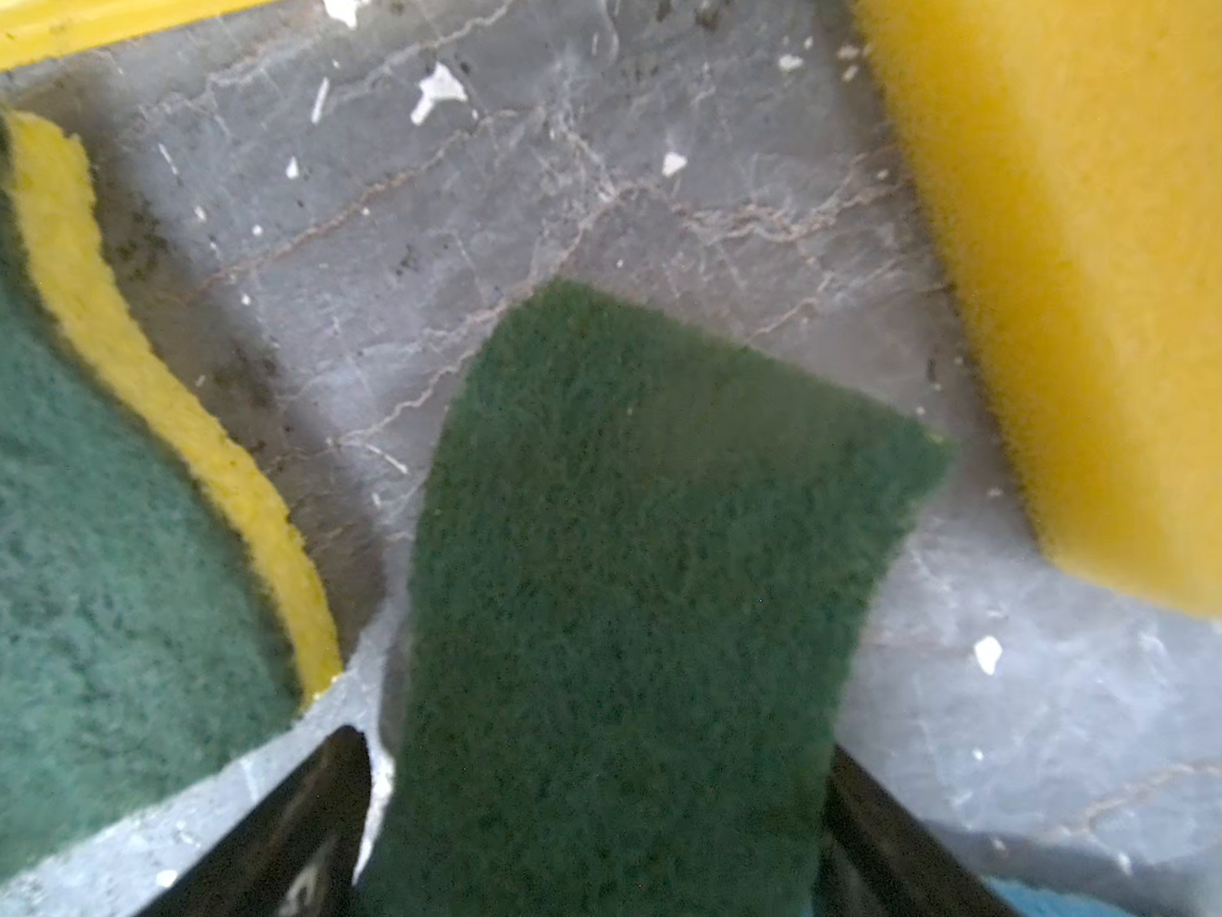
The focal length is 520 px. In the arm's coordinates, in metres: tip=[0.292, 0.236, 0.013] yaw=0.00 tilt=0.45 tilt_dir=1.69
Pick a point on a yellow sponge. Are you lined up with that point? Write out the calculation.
Yellow sponge: at (1156, 295)
Where the gripper would land: (593, 737)
Error right in the image ≈ 0.077 m
Error up in the image ≈ 0.071 m
Image right, in the arm's axes = (cos(yaw), sin(yaw)) = (cos(0.00), sin(0.00)) = (1.000, 0.000)
Image up, in the arm's axes = (-sin(yaw), cos(yaw)) = (0.000, 1.000)
Move = error right · image right + error up · image up = 0.077 · (1.000, 0.000) + 0.071 · (0.000, 1.000) = (0.077, 0.071) m
Goal = tip + move = (0.292, 0.236) + (0.077, 0.071) = (0.369, 0.307) m
Distance to move = √(0.077² + 0.071²) = 0.105 m
Lined up (within 0.02 m)? 0.105 ≥ 0.02, so no
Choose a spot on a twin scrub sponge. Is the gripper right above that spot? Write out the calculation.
Twin scrub sponge: at (38, 474)
Where the gripper would land: (593, 737)
Error right in the image ≈ -0.083 m
Error up in the image ≈ 0.047 m
Image right, in the arm's axes = (cos(yaw), sin(yaw)) = (cos(0.00), sin(0.00)) = (1.000, 0.000)
Image up, in the arm's axes = (-sin(yaw), cos(yaw)) = (0.000, 1.000)
Move = error right · image right + error up · image up = -0.083 · (1.000, 0.000) + 0.047 · (0.000, 1.000) = (-0.083, 0.047) m
Goal = tip + move = (0.292, 0.236) + (-0.083, 0.047) = (0.209, 0.283) m
Distance to move = √((-0.083)² + 0.047²) = 0.095 m
Lined up (within 0.02 m)? 0.095 ≥ 0.02, so no
